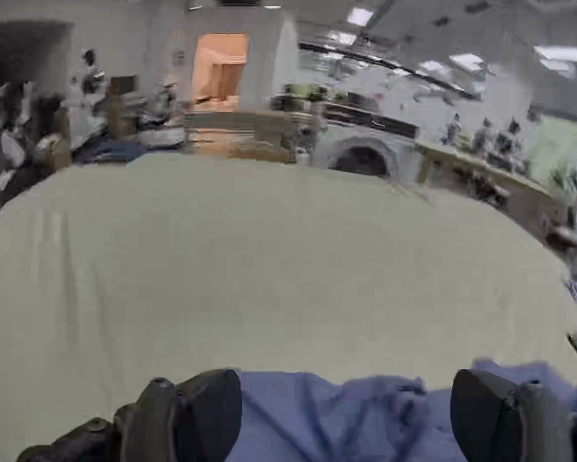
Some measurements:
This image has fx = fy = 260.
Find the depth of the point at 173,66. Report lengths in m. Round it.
4.79 m
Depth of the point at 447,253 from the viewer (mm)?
510 mm
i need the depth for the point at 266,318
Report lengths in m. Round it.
0.31 m
